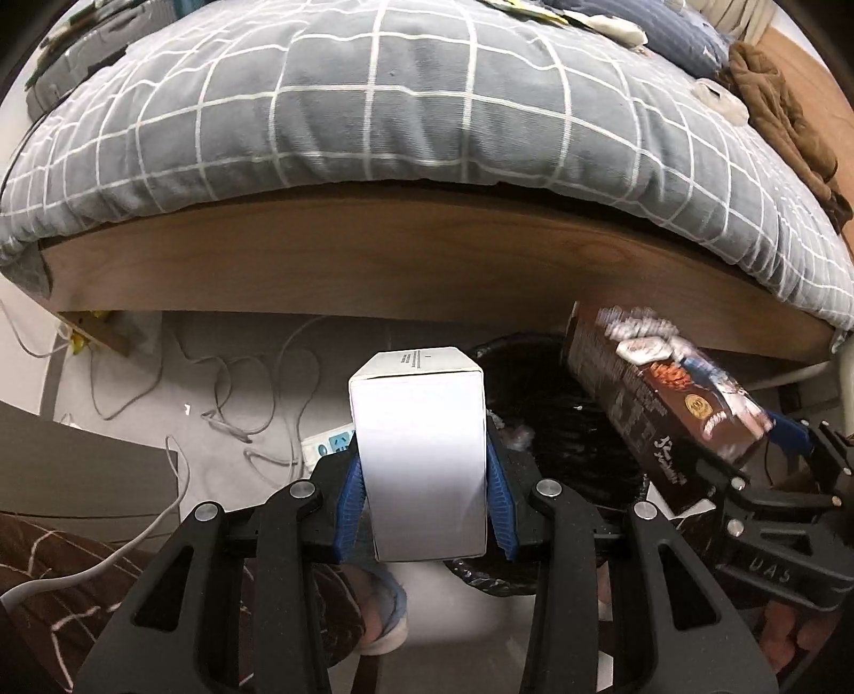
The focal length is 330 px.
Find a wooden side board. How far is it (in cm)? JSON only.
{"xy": [351, 249], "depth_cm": 23.3}
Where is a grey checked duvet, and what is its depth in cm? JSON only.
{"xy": [247, 97], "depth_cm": 11.0}
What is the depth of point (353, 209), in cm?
19.3
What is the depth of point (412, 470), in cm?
9.4
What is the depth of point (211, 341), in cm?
56.6
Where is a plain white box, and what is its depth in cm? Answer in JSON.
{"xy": [416, 403], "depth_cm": 9.2}
